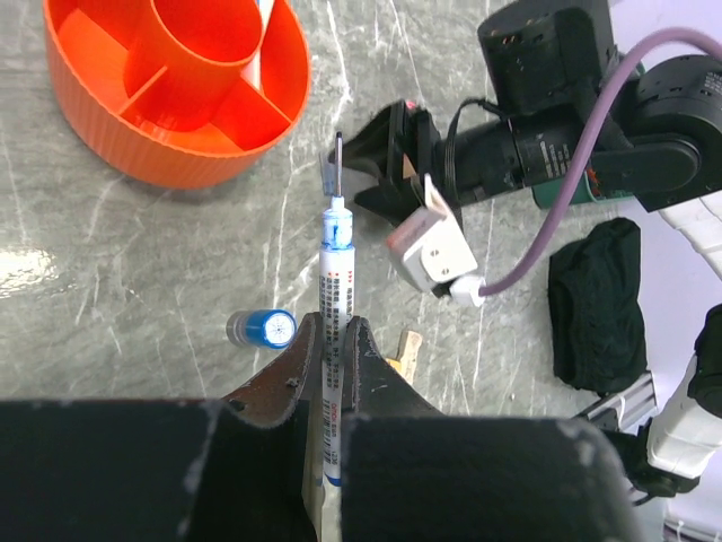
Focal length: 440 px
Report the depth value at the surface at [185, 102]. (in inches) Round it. 11 in
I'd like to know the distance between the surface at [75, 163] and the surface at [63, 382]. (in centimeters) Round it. 15 cm
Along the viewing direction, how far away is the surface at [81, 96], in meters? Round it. 0.23 m
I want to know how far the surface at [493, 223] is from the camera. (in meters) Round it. 0.58 m
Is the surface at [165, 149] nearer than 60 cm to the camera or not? yep
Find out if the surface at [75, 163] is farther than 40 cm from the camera nope
